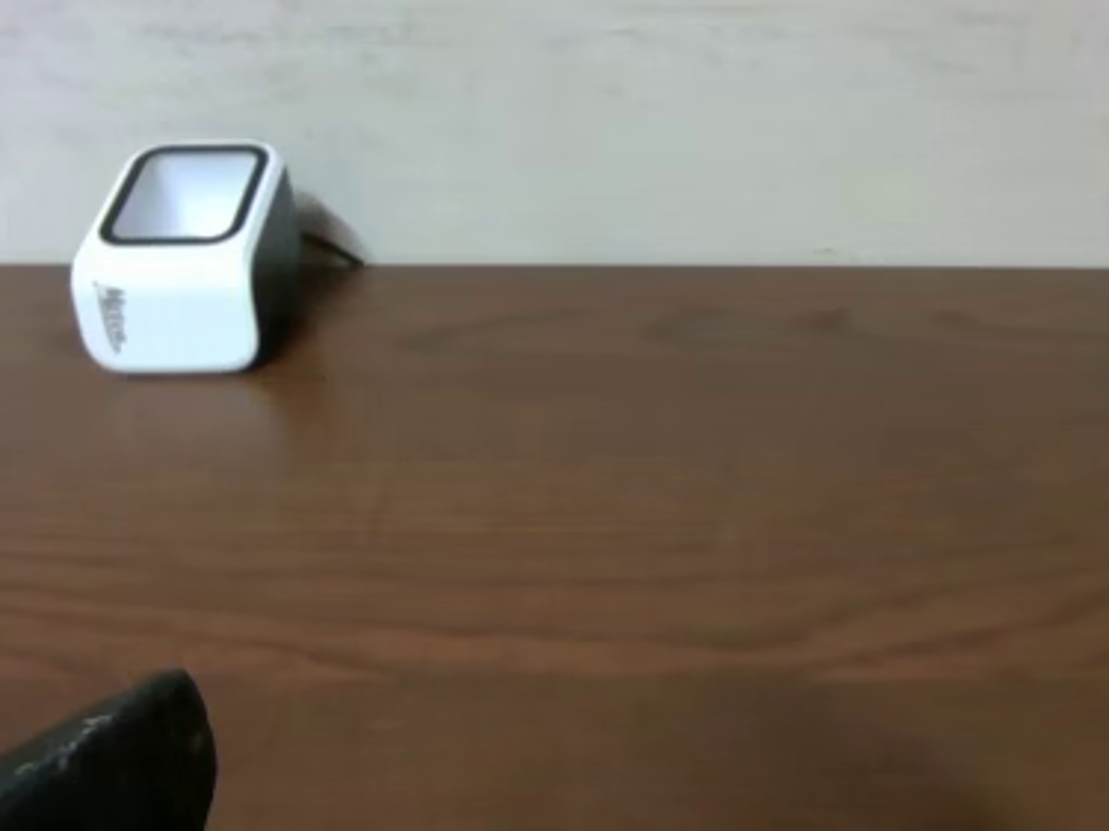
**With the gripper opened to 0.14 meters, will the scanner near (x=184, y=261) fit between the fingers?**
yes

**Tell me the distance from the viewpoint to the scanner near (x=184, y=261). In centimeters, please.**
45.7 centimeters

